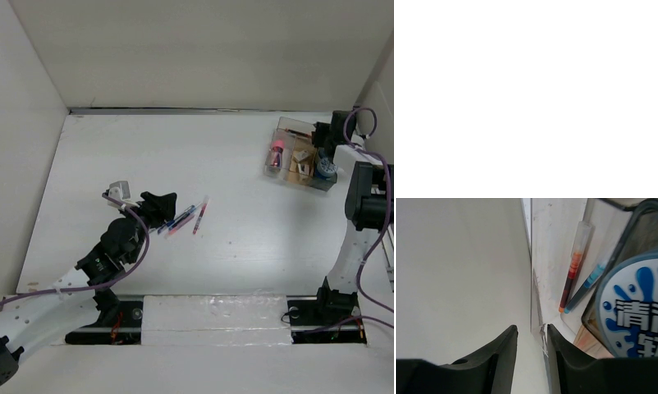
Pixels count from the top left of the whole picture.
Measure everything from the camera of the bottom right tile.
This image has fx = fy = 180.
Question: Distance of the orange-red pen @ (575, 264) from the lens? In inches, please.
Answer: Seen from the camera, the orange-red pen @ (575, 264) lies at a depth of 7.7 in.

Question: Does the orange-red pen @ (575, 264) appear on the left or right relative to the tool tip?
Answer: To line up with the orange-red pen @ (575, 264), the gripper must shift right.

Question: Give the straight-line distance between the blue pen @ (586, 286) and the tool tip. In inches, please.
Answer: The Euclidean distance from the gripper fingertips to the blue pen @ (586, 286) is 3.5 in.

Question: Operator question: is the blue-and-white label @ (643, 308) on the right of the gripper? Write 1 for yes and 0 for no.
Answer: 1

